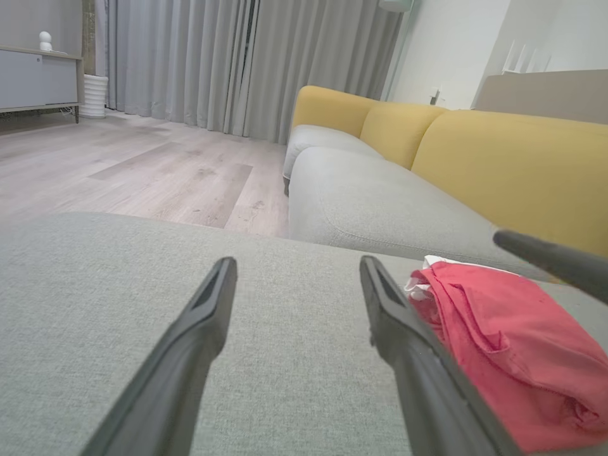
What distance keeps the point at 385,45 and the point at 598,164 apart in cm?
319.3

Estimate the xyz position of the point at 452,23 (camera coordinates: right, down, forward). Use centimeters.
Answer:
(101.4, -139.7, 215.1)

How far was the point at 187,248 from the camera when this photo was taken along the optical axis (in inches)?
13.79

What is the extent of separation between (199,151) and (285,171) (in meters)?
0.963

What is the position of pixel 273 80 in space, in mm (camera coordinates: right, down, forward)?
(-326, -1589, 3392)

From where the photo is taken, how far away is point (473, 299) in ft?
0.819

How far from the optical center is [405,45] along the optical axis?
9.904 feet

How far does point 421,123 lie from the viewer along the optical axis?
1652 millimetres

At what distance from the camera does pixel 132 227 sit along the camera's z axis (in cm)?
38.1

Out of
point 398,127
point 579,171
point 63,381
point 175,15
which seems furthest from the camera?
point 175,15

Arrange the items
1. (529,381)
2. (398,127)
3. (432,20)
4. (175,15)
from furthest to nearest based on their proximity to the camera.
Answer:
(175,15) → (432,20) → (398,127) → (529,381)

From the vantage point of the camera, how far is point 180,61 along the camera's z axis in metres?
3.261

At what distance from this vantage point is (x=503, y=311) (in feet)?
0.820

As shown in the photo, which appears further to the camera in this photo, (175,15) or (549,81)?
(175,15)

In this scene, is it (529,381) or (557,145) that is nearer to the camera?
(529,381)

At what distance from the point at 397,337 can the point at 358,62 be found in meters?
3.799

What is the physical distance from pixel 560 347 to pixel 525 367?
0.125 feet

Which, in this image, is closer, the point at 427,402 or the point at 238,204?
the point at 427,402

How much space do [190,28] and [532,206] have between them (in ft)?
11.485

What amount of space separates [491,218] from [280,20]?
3.144 m

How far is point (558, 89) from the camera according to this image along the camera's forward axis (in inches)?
47.99

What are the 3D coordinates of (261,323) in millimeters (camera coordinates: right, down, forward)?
(-36, 79, 253)

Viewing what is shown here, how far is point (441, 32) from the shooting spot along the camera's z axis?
2313 mm
